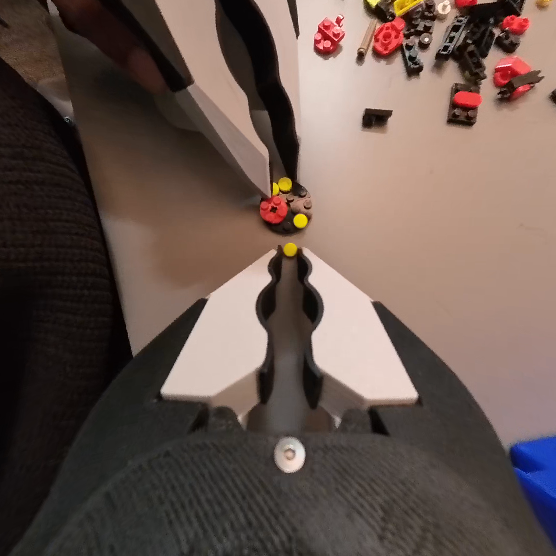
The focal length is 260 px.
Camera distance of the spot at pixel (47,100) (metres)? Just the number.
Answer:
0.177
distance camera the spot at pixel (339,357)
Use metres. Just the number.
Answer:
0.073
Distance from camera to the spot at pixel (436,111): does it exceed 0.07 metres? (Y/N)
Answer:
Y
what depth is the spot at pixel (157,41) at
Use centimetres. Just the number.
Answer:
8.8
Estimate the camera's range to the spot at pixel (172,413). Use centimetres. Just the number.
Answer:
6.3
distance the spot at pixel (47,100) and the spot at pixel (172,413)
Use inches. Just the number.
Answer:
8.9
